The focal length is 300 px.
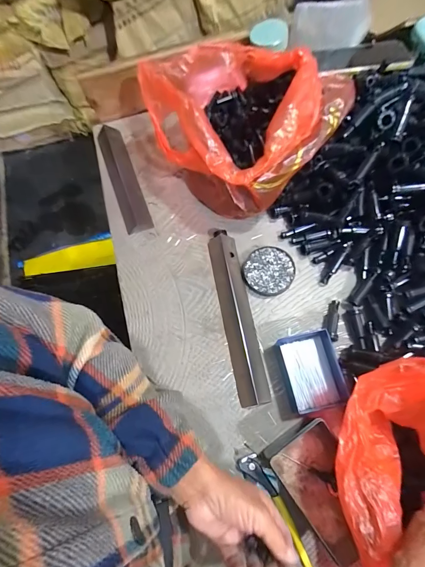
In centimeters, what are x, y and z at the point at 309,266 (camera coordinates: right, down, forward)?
(16.8, -2.6, 53.0)

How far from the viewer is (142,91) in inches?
20.99

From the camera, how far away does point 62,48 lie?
5.254 ft

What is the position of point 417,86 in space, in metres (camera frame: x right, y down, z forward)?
(0.329, -0.313, 0.523)

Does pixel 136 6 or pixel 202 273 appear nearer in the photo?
pixel 202 273

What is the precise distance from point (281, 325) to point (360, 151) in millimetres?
304

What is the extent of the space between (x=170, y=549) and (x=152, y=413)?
0.151 meters

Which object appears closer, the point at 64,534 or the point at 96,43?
the point at 64,534

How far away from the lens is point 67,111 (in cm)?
185.5

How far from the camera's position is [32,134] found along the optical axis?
6.210ft

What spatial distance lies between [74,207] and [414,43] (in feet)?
5.461

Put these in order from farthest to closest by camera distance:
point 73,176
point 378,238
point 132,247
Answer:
point 73,176
point 132,247
point 378,238

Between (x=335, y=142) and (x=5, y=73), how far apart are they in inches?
71.96

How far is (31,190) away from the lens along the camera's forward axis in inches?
77.41

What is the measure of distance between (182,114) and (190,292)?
0.892 ft

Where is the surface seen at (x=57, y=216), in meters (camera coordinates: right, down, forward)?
(-0.896, -0.374, 1.761)

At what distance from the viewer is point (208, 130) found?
458 mm

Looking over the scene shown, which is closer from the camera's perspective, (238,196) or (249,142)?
(238,196)

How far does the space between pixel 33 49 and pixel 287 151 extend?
6.072 ft

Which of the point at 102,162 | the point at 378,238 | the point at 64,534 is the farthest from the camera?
the point at 102,162

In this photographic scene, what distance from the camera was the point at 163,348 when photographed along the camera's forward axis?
0.492 metres

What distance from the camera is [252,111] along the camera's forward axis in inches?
22.03

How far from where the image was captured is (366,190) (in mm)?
515
